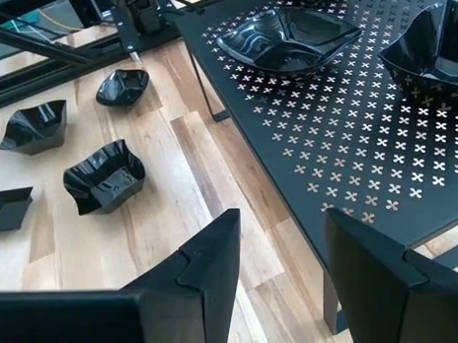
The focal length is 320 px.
<question>Which way should the black dish at <104, 179> slide to reach the farther side edge of the photo, right or left?</question>
<answer>right</answer>
<question>Should a planner that only sees the left half of the picture be able to grasp the black dish at <104, 179>?</question>
<answer>yes</answer>
